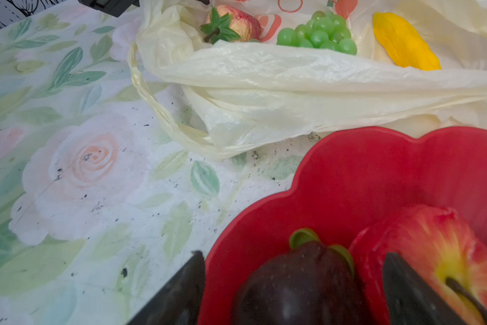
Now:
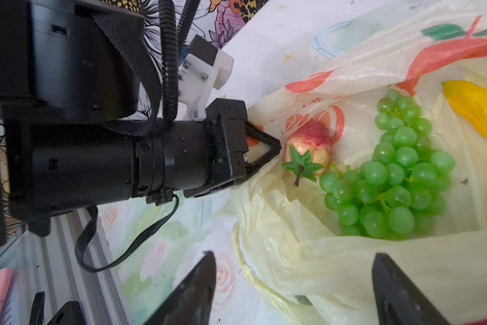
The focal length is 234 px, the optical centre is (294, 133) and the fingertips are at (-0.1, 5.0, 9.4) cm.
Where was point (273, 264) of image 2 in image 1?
[161, 57]
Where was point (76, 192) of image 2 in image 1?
out of view
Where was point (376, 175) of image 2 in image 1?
[286, 37]
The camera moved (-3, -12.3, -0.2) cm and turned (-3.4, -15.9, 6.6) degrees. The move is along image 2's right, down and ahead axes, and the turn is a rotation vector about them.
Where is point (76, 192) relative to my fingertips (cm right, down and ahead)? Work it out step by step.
Match in image 1: out of view, so can't triangulate
Estimated depth ≈ 14.2 cm
Right of the camera ≈ -13.3 cm
Down from the camera ≈ 3.3 cm
Offset = (right, down, depth) - fingertips = (-13.3, 3.3, 14.2) - (-0.1, 5.0, 9.4) = (-13.2, -1.7, 4.8) cm
Between the fingers? no
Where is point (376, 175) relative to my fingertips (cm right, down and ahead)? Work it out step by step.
Match in image 1: (286, 37)
Lens distortion: small
Corrected for the turn = (286, 37) rotated by (3.4, 15.9, -6.6) degrees = (340, 16)
Shift in y = 16 - 175 = -159 px
Pixels from centre = 16 - 133 = -117 px
Depth = (focal length * move down - pixels from centre * move ahead) / shift = (234 * (-12.3) - (-117) * (-0.2)) / (-159) = (-2878.2 - 23.4) / (-159) = -2901.6 / (-159) = 18.2 cm
Right of the camera ≈ 6.4 cm
Down from the camera ≈ 3.0 cm
Offset = (right, down, depth) - fingertips = (6.4, 3.0, 18.2) - (-0.1, 5.0, 9.4) = (6.5, -2.0, 8.8) cm
Between the fingers? no
